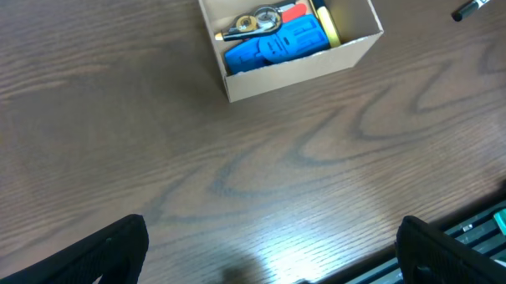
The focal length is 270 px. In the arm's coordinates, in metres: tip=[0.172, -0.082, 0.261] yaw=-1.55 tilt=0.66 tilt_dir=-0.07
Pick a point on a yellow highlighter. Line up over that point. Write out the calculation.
Yellow highlighter: pixel (316, 1)
Where the gripper would land: (252, 199)
Gap right in the picture ~ 0.085 m
Gap up in the picture ~ 0.286 m
Picture right, in the arm's axes = (cos(yaw), sin(yaw)) = (cos(-1.55), sin(-1.55)) = (0.021, -1.000)
Picture up, in the arm's axes = (-sin(yaw), cos(yaw)) = (1.000, 0.021)
Move = gap right * picture right + gap up * picture up = 0.085 * (0.021, -1.000) + 0.286 * (1.000, 0.021) = (0.288, -0.079) m
Target = tip + move = (0.172, -0.082) + (0.288, -0.079) = (0.460, -0.161) m
Distance to move = sqrt(0.288**2 + (-0.079)**2) = 0.299 m
Lined up before the move (within 0.02 m)? 0.299 >= 0.02, so no
